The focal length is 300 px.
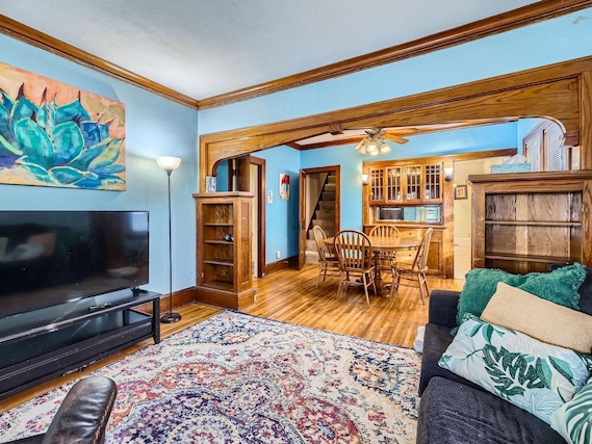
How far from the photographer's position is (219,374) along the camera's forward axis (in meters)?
2.15

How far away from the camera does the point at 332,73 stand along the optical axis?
3.05m

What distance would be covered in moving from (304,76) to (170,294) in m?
2.86

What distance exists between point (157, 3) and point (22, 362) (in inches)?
101

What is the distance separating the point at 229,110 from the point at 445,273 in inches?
174

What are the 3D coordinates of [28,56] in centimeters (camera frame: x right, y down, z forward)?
(-220, -136, 238)

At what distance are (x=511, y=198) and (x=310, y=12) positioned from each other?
2.08 m

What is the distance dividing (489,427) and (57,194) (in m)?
3.31

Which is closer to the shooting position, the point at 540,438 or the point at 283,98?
the point at 540,438

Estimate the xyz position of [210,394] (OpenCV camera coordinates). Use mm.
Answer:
(-558, 1124, 1924)

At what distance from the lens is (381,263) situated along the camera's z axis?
18.2ft

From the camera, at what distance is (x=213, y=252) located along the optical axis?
410 cm

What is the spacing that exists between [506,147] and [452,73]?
10.4 ft

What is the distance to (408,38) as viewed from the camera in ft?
8.54

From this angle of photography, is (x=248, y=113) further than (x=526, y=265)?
Yes

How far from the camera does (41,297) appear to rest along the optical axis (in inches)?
83.8

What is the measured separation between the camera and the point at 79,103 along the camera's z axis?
269 cm

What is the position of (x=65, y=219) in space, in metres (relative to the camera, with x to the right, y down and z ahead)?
(-1.79, -0.02, 2.25)

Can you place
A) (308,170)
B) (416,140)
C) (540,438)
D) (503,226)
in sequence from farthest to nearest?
(308,170) > (416,140) > (503,226) > (540,438)

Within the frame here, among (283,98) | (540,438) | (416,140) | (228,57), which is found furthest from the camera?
(416,140)

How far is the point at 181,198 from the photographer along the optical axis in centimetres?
375

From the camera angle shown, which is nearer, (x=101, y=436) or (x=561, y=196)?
(x=101, y=436)

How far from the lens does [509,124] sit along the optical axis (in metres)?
4.97
